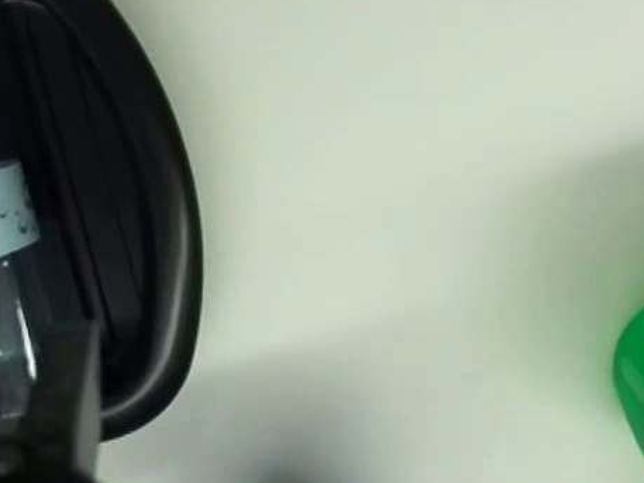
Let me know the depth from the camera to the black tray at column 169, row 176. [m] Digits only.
0.304
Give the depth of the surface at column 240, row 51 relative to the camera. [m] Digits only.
0.320
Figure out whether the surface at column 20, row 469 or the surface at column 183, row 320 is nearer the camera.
surface at column 20, row 469
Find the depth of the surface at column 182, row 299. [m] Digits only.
0.310
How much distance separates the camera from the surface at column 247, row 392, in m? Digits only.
0.348
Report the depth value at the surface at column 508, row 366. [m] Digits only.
0.357
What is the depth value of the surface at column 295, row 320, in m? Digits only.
0.345
